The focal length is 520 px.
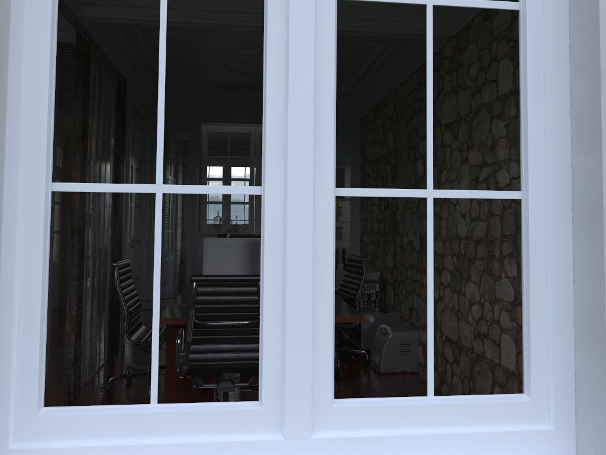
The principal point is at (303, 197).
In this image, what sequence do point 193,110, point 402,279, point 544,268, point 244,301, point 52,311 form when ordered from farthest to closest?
point 52,311, point 193,110, point 402,279, point 244,301, point 544,268

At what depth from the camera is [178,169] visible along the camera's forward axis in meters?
9.90

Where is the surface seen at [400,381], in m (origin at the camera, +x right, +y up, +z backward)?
(0.83, -1.55, -4.43)

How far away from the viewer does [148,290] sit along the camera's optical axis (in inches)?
265

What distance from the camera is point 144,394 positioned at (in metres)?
4.04

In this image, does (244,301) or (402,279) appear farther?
(402,279)

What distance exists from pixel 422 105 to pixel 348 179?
3.45m

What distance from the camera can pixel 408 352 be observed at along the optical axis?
4.69 metres

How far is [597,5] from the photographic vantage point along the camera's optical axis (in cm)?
137

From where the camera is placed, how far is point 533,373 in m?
1.44

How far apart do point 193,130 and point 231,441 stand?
233 inches

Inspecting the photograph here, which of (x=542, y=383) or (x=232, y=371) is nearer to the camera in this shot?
(x=542, y=383)

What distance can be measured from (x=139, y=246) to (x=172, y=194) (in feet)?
10.4

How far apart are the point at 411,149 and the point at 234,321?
2699mm

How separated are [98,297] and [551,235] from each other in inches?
163

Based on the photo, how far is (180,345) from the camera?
3045 millimetres

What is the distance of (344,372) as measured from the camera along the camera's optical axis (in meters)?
4.70

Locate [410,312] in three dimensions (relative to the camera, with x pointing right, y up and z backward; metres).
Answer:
(1.01, -1.08, -4.95)

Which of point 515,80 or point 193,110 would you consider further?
point 193,110

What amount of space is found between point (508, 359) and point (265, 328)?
2.31m

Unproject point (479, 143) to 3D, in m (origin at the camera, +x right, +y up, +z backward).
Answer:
(1.20, 0.37, -3.56)

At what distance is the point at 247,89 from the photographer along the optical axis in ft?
21.4

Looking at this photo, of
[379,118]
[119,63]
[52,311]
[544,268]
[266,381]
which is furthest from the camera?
[52,311]
